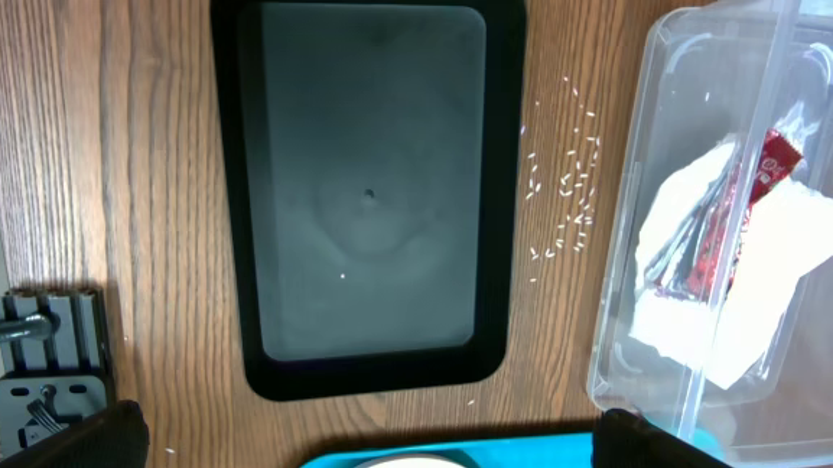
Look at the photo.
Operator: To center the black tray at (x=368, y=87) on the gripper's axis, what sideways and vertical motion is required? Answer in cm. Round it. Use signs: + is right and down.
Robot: (0, -4)
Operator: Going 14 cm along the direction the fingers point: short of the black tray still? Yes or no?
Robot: yes
